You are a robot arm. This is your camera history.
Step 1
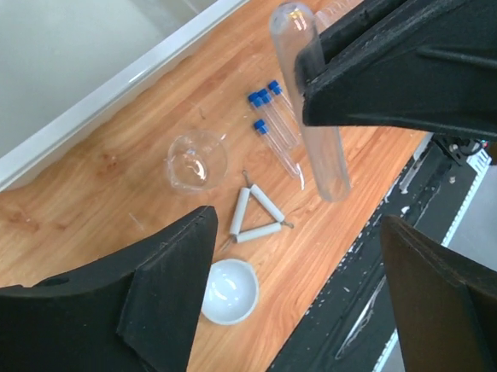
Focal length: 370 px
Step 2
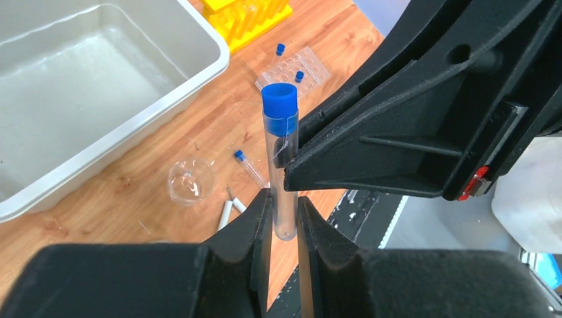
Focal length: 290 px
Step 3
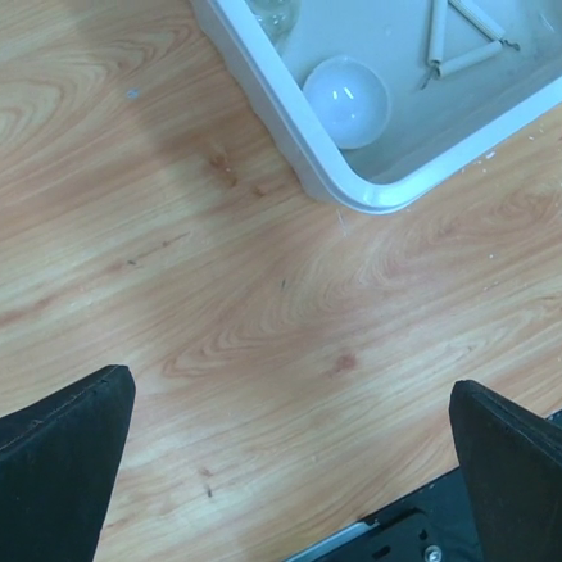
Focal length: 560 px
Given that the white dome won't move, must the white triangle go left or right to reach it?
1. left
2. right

1.

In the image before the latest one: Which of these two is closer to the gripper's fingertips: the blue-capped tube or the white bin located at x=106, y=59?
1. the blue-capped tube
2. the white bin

1.

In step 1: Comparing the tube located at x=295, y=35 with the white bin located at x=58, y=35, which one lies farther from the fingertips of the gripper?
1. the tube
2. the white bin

2.

